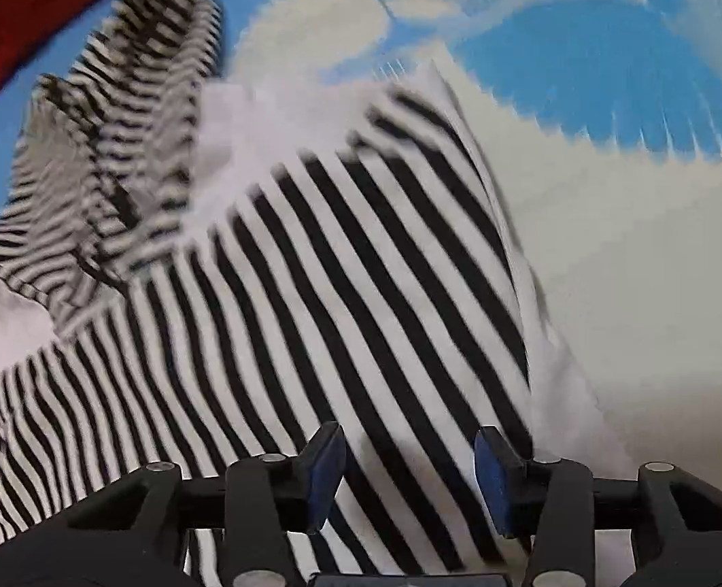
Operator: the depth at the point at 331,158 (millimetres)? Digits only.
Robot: 248
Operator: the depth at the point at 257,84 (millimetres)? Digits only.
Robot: 320
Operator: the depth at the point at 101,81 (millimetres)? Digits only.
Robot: 353
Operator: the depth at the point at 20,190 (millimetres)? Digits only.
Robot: 352
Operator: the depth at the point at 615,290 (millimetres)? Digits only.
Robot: 186
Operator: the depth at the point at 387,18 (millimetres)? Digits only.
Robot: 301
